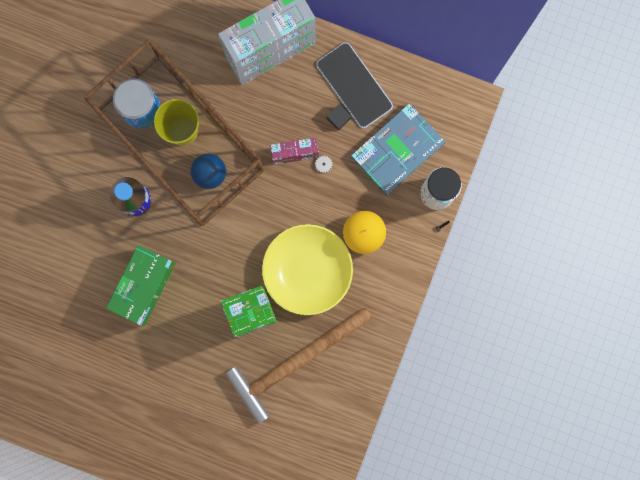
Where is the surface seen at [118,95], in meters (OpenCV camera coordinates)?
(-0.363, -0.261, 2.309)

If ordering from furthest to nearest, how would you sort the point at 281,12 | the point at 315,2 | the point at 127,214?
1. the point at 315,2
2. the point at 127,214
3. the point at 281,12

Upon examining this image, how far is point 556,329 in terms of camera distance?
120.73 inches

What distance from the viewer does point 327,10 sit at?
2.995 metres

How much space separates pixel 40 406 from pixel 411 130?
859 mm

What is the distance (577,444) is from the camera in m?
3.045

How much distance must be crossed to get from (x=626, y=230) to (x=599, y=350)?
0.297m

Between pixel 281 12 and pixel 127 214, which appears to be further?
pixel 127 214

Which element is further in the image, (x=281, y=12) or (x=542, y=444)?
(x=542, y=444)

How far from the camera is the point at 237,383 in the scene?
2351 millimetres

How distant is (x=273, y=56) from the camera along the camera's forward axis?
2.338m

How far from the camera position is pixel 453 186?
226.0 centimetres

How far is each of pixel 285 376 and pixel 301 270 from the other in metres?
0.199

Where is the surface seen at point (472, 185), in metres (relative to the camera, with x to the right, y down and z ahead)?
(0.369, -0.132, 3.095)

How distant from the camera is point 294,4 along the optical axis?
2.236 m

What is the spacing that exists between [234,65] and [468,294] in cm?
103.9

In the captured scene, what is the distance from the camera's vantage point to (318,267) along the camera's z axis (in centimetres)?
239.0
